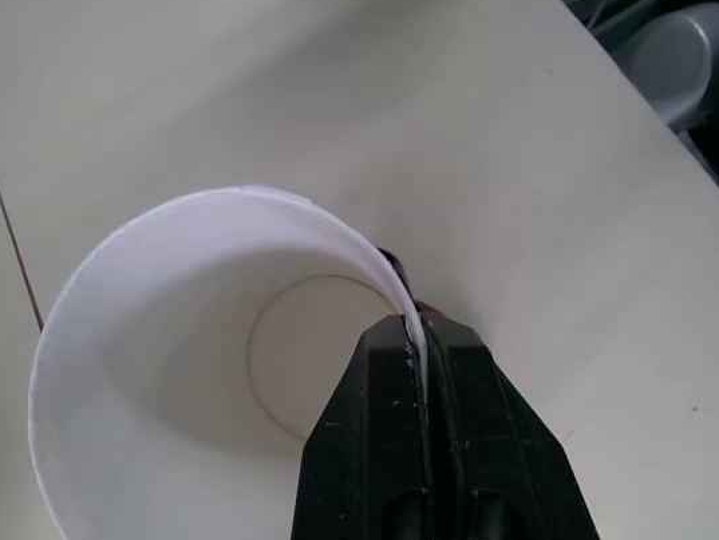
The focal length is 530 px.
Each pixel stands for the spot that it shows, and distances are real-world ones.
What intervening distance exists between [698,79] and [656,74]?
3.2cm

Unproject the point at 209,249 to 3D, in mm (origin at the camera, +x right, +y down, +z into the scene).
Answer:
(-28, -4, 101)

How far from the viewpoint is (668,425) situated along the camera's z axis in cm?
25.4

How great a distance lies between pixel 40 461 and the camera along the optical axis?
81mm

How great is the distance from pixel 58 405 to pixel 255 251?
0.046m

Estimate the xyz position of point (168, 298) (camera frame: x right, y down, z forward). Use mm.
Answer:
(-39, 6, 107)

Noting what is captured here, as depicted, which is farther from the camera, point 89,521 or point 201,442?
point 201,442

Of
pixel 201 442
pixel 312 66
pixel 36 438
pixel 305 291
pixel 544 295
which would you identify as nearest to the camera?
pixel 36 438

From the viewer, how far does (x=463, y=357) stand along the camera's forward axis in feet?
0.241

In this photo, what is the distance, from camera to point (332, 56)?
33.6cm

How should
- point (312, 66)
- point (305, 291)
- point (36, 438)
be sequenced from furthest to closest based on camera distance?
1. point (312, 66)
2. point (305, 291)
3. point (36, 438)

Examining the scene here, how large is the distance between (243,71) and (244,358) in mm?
244

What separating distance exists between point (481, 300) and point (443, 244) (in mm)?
37

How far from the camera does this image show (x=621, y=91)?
1.011 feet

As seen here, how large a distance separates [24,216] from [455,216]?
0.908 ft

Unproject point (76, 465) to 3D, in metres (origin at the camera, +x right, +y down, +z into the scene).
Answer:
(-0.047, 0.033, 0.086)

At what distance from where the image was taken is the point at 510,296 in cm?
28.0

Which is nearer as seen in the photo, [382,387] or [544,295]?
[382,387]

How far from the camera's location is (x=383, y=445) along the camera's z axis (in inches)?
2.43

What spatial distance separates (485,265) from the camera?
0.941 feet

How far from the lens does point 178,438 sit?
0.376ft
